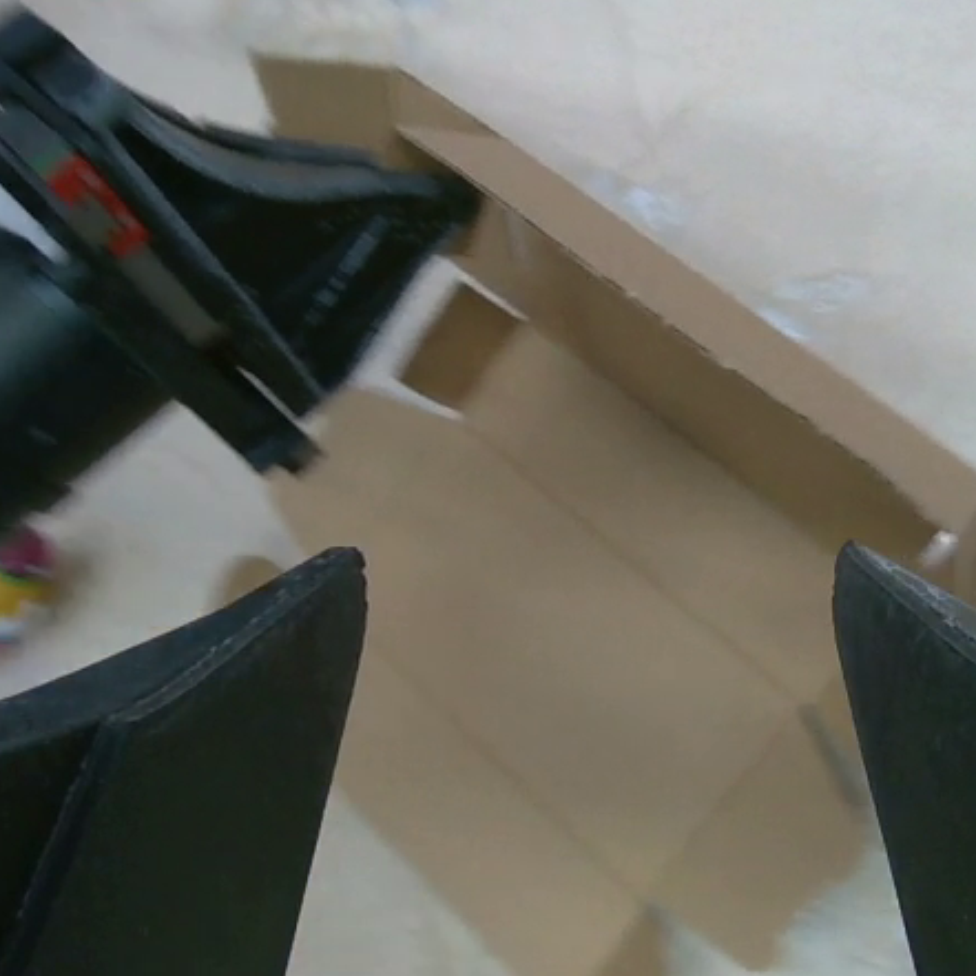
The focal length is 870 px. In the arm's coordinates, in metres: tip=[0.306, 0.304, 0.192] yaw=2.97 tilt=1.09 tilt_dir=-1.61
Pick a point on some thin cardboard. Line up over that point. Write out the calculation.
Thin cardboard: at (598, 738)
Going straight down, the gripper lands at: (719, 606)
Gap right in the image ≈ -0.046 m
Gap up in the image ≈ -0.047 m
Image right, in the arm's axes = (cos(yaw), sin(yaw)) = (cos(2.97), sin(2.97)) = (-0.985, 0.171)
Image up, in the arm's axes = (-sin(yaw), cos(yaw)) = (-0.171, -0.985)
Move = gap right × image right + gap up × image up = -0.046 × (-0.985, 0.171) + (-0.047) × (-0.171, -0.985) = (0.053, 0.038) m
Target = tip + move = (0.306, 0.304) + (0.053, 0.038) = (0.359, 0.342) m
Length of the move = √(0.053² + 0.038²) = 0.065 m
Lined up before the move (within 0.02 m)? 0.065 ≥ 0.02, so no
